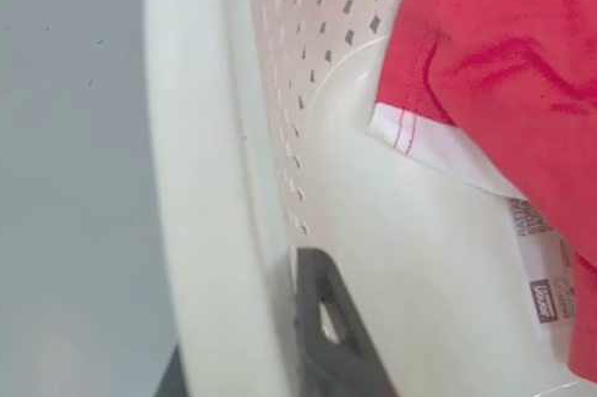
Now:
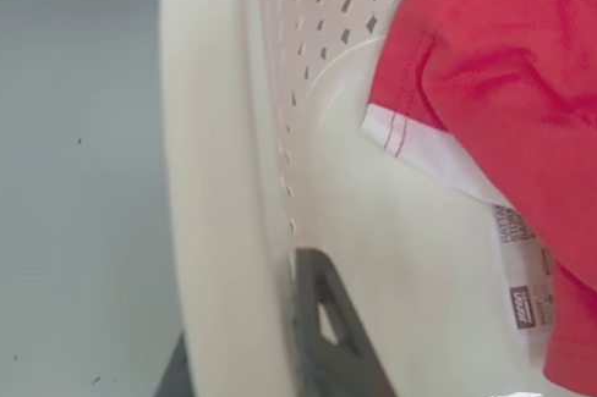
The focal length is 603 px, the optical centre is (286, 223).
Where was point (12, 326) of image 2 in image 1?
[53, 13]
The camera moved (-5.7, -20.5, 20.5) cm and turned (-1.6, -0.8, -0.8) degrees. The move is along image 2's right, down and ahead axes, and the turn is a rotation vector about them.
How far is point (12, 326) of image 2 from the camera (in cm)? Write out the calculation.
Match in image 1: (53, 13)
Lens distortion: small
With the camera's turn undone = (53, 13) rotated by (1.6, 0.8, 0.8) degrees = (63, -8)
Shift in y = -8 − 326 = -334 px
Pixels from centre = -8 − 223 = -231 px
Depth = (focal length × move down − pixels from centre × move ahead) ÷ shift = (603 × (-20.5) − (-231) × 20.5) ÷ (-334) = (-12361.5 − (-4735.5)) ÷ (-334) = -7626 ÷ (-334) = 22.8 cm
